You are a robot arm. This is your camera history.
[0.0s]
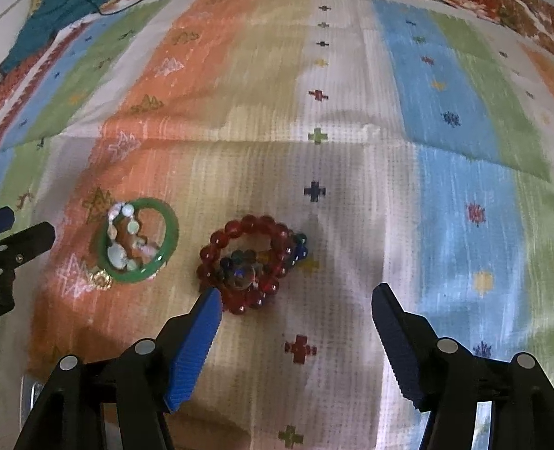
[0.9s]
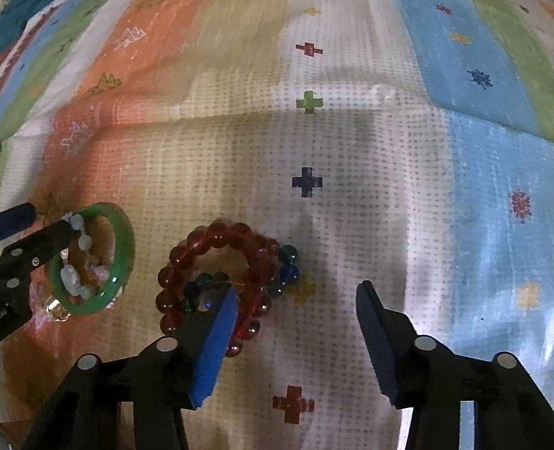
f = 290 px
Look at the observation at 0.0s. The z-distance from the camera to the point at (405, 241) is 18.8 cm.
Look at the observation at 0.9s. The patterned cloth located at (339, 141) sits 15.1 cm from the camera.
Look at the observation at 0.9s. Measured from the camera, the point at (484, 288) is 12.1 cm away.
